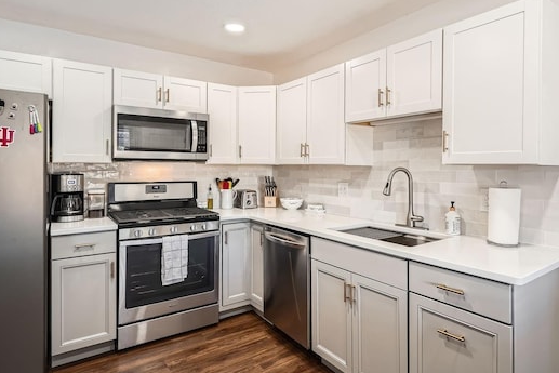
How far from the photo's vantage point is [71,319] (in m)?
2.49

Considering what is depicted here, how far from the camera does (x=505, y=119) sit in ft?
5.36

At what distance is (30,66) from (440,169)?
301 centimetres

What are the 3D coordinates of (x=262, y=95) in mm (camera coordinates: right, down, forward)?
(-169, -925, 3470)

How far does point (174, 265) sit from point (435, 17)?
2642mm

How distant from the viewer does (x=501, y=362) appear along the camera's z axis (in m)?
1.37

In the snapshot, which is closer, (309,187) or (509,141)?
(509,141)

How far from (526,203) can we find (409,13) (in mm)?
1542

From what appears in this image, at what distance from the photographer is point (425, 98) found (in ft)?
6.58

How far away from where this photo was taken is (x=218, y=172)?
372 centimetres

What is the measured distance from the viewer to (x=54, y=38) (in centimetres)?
293

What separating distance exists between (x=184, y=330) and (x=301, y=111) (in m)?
2.09

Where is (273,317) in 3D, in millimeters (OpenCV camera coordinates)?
(-46, 1068, 2874)

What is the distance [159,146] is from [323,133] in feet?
4.62

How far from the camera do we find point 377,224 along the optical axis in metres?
2.66

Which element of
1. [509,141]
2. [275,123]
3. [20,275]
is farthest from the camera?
[275,123]

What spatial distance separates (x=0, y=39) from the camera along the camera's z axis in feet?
9.03

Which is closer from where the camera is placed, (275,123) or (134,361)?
(134,361)

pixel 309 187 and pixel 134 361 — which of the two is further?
pixel 309 187

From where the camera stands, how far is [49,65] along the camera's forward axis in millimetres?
2640

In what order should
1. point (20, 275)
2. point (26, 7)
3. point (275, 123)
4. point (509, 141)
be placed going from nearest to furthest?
point (509, 141) < point (20, 275) < point (26, 7) < point (275, 123)

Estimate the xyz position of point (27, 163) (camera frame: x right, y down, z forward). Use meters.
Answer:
(-1.48, -0.14, 2.12)

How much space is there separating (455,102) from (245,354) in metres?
2.21
